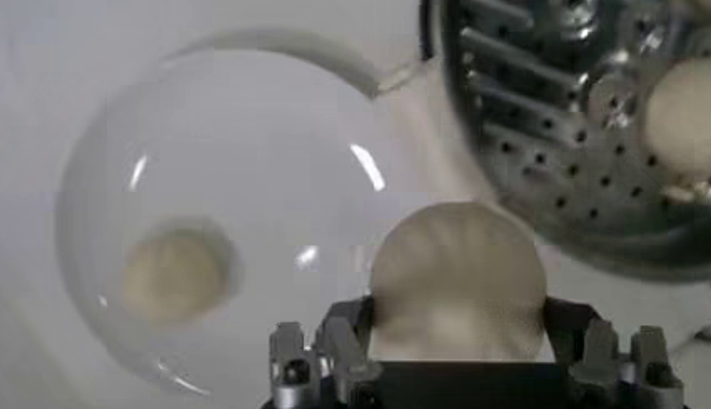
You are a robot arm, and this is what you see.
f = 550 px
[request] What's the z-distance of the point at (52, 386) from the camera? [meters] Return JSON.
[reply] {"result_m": 0.548}
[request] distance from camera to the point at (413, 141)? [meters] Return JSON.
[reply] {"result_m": 0.298}
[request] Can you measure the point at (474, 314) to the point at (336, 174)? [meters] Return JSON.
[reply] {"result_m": 0.298}
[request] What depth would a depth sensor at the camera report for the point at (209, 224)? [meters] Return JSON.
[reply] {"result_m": 0.512}
